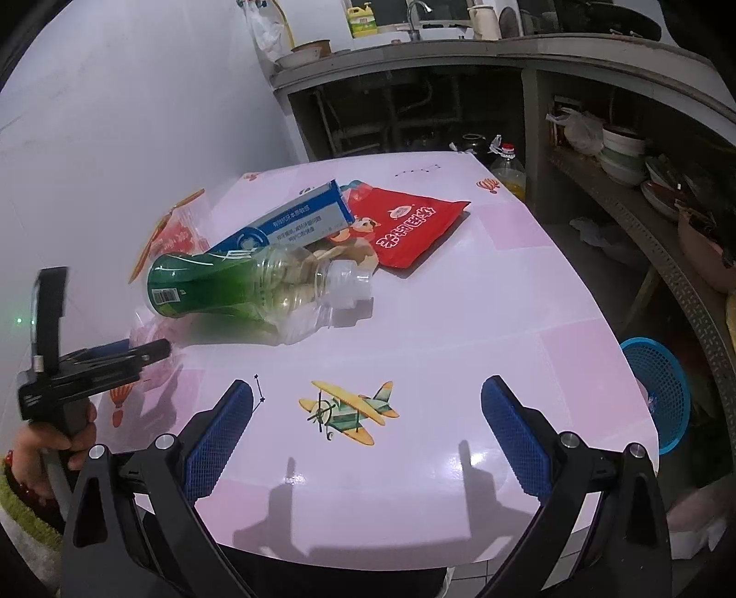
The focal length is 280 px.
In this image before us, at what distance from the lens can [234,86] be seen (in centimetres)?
63.0

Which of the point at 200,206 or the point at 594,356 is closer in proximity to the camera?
the point at 594,356

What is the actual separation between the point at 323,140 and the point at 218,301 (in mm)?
1477

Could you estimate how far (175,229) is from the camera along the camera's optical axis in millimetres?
267

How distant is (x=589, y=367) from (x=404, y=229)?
0.238 meters

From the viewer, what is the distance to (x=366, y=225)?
0.340 m

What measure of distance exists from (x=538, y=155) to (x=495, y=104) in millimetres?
552

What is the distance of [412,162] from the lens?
474mm

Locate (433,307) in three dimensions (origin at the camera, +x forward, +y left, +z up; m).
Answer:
(0.229, -0.056, -0.004)

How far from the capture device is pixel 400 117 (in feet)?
4.003

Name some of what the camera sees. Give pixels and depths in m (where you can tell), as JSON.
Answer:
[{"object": "blue basket", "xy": [663, 391]}, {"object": "printed aeroplane", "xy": [347, 412], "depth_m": 0.181}, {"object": "red packet", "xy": [410, 230], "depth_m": 0.307}]

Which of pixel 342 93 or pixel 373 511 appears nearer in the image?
pixel 373 511

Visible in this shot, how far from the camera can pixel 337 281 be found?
0.709 ft

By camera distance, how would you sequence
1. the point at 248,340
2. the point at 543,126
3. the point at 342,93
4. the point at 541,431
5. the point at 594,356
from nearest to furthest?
the point at 541,431 < the point at 594,356 < the point at 248,340 < the point at 543,126 < the point at 342,93

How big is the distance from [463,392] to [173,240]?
0.329 m

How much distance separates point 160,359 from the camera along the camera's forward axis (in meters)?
0.200

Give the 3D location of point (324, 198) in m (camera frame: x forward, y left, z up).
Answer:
(0.236, 0.035, 0.093)

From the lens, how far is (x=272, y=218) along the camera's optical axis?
248 mm
